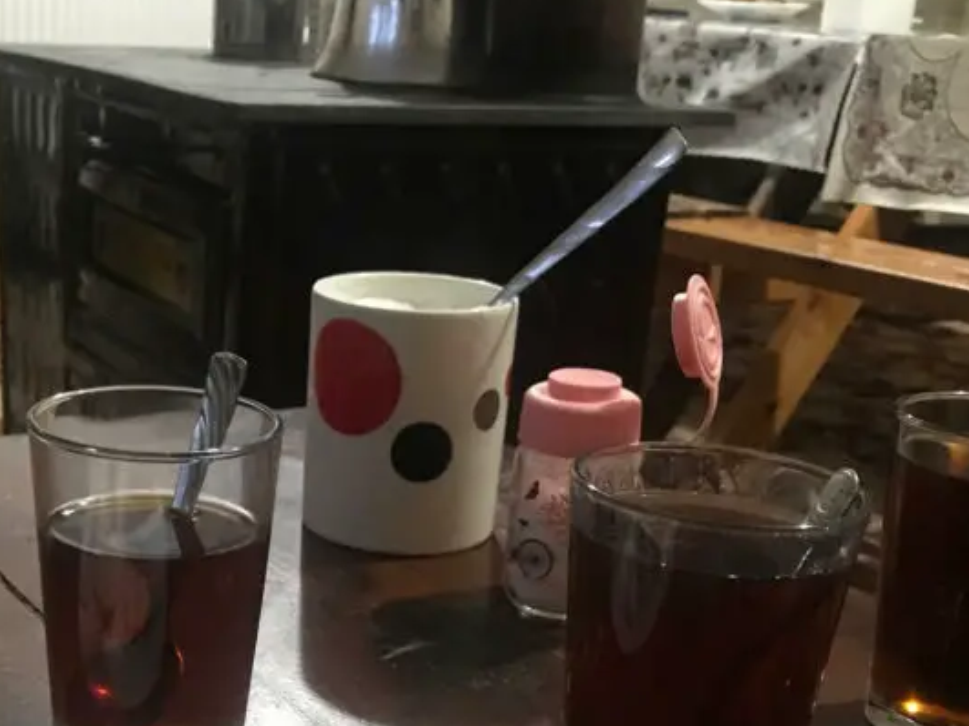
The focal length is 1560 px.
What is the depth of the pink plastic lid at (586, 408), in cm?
72.5
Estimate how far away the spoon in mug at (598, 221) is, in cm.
73.7
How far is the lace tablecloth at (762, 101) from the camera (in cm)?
233.2
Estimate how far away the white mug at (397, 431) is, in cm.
78.0
